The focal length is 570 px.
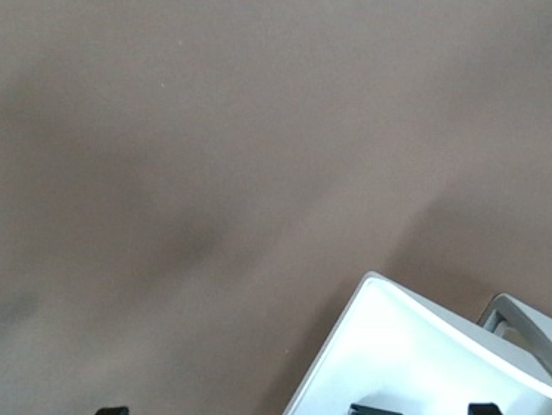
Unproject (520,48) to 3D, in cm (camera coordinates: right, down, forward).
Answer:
(16.1, -10.5, 36.2)

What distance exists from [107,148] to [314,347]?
0.651 feet

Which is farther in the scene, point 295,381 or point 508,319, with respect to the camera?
point 295,381

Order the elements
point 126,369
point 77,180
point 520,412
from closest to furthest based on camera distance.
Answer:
point 520,412, point 77,180, point 126,369

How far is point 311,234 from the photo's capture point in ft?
1.30

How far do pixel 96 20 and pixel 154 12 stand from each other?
0.04 metres

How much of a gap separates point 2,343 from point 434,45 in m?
0.36

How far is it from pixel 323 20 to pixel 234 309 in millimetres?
206

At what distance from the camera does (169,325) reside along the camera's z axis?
16.37 inches

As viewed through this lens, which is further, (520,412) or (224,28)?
(224,28)

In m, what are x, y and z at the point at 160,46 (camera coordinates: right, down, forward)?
(-0.073, -0.103, 0.377)

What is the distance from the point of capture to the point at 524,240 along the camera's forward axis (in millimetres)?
388

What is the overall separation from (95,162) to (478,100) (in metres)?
0.26

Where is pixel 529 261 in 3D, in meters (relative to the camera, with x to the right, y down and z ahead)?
(0.180, 0.039, 0.391)

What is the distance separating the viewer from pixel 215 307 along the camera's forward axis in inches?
16.20

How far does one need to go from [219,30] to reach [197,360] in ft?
0.75

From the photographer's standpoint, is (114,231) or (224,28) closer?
(224,28)

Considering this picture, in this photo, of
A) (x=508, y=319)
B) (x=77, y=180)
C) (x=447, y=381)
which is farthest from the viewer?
(x=77, y=180)

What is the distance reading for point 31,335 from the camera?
42.4 cm

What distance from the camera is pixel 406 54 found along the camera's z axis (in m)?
0.37

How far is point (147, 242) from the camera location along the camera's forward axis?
0.40 m

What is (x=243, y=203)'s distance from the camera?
0.40 m

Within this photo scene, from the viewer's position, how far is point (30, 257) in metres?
0.41
